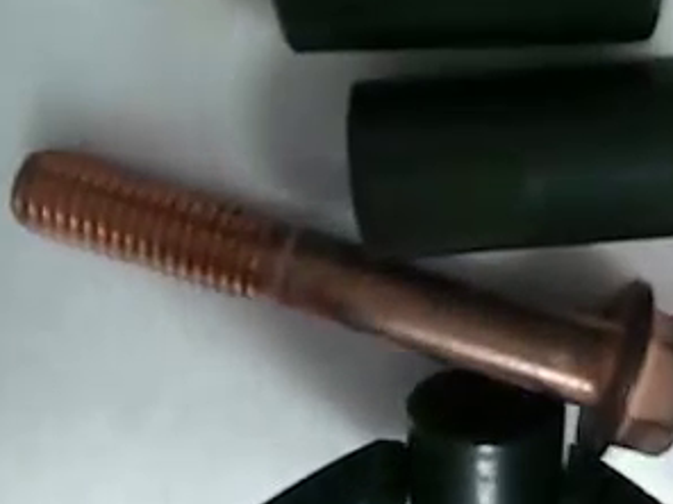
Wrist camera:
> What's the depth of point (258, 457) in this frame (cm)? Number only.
13.0
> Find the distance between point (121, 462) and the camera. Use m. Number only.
0.133
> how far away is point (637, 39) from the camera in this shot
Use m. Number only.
0.096
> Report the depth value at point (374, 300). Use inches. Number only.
4.3
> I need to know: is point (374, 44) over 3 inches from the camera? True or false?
true
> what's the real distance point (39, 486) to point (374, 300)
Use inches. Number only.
2.2
